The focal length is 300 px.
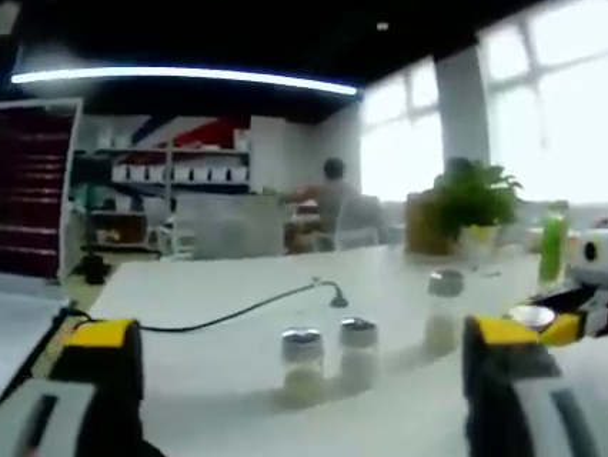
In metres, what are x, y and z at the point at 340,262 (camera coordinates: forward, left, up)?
(1.116, -0.136, -0.127)

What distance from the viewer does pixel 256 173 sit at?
16.494ft

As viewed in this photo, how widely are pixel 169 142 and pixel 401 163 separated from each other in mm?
3698

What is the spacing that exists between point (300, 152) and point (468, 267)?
4706mm

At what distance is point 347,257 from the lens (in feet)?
3.964

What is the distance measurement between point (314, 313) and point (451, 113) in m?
2.927

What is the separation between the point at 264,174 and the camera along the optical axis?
507.6 cm

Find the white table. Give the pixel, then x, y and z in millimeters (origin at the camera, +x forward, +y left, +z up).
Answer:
[254, 423], at (269, 52, -212)

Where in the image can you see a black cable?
[240, 312]

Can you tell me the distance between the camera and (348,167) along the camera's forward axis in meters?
4.630

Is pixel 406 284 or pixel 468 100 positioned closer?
pixel 406 284

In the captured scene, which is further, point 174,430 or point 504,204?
point 504,204

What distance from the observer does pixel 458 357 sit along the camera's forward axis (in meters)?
0.375

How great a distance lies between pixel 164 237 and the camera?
97.48 inches

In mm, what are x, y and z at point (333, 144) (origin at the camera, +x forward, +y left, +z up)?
(5064, -515, 1455)

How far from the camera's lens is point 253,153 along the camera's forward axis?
16.491 ft

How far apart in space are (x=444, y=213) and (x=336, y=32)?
8.694ft

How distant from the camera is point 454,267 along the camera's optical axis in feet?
3.002

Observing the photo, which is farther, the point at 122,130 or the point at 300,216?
the point at 122,130
